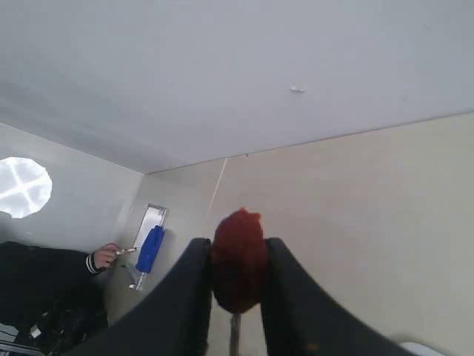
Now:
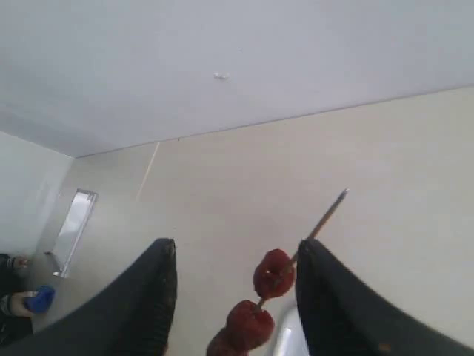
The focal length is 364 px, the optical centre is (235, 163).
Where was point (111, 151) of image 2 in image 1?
[179, 168]
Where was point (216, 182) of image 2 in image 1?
[290, 198]
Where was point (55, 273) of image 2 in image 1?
[131, 285]
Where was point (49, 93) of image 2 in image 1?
[126, 115]
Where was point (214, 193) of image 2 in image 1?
[289, 210]
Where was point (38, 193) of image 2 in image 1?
[113, 209]
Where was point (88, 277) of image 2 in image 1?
hidden
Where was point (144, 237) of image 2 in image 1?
hidden
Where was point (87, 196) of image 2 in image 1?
[158, 211]
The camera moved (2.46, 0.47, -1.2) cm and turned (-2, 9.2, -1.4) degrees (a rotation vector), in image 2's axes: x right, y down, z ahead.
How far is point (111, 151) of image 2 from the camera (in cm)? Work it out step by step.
Match in image 1: (179, 168)
Lens distortion: small
With the camera's turn undone = (179, 168) rotated by (2, -9.2, 1.4) degrees = (117, 153)
Parallax in x = 117 - 111 = 6 px, too small to triangulate
Depth by eye ≈ 135.0 cm
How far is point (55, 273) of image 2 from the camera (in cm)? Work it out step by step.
Match in image 1: (131, 285)
Lens distortion: small
With the camera's turn undone = (131, 285) rotated by (2, -9.2, 1.4) degrees = (63, 275)
Parallax in x = 63 - 55 = 8 px, too small to triangulate
Depth by eye ≈ 120.9 cm
